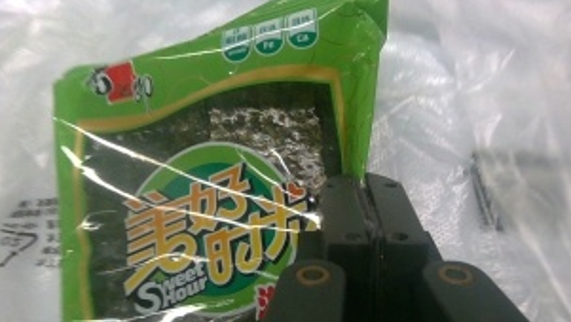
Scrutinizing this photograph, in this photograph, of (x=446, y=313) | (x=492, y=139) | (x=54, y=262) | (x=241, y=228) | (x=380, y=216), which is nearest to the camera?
(x=446, y=313)

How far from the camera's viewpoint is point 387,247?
0.250 feet

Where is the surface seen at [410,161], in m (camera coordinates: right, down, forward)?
(0.044, 0.000, 0.142)

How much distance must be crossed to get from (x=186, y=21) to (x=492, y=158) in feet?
0.422

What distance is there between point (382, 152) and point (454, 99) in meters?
0.031

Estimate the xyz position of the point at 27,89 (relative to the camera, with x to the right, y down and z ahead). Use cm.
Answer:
(-9.4, -2.6, 16.1)

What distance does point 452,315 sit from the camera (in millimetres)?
58

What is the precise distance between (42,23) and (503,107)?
0.168 m

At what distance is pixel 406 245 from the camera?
7.6 cm

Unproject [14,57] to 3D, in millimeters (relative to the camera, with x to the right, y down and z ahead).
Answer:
(-97, -37, 160)

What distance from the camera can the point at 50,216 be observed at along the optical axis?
157 millimetres

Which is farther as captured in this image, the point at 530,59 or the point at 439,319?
the point at 530,59

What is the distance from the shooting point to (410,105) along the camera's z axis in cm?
14.8

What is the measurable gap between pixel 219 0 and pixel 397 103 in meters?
0.084

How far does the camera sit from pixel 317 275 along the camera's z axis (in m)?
0.072

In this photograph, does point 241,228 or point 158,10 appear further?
point 158,10

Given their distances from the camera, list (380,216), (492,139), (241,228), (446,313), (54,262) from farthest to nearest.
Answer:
(54,262), (492,139), (241,228), (380,216), (446,313)

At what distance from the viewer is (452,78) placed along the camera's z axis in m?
0.144

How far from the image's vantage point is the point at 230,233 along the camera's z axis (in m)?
0.110

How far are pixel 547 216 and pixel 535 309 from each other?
29 mm

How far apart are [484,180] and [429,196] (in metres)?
0.019

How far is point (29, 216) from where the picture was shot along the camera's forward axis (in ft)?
0.512

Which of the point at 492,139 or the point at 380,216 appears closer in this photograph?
the point at 380,216
